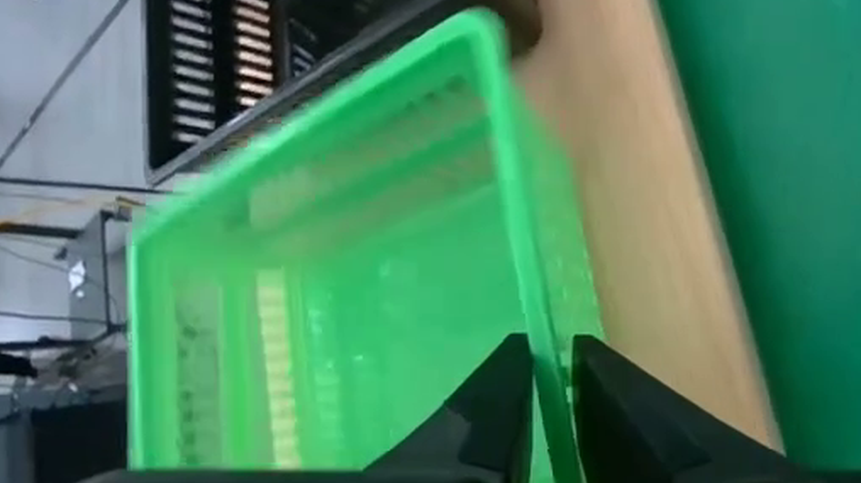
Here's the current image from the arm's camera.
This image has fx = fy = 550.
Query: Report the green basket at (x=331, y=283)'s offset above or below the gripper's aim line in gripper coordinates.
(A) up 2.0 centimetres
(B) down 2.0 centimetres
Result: (B)
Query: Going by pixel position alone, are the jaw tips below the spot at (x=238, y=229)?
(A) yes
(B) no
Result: (A)
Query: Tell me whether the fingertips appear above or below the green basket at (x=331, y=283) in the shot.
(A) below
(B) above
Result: (A)
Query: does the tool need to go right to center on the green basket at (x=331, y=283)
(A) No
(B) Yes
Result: (A)
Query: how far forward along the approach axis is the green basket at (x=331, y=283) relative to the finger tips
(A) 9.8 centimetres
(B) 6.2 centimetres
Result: (A)
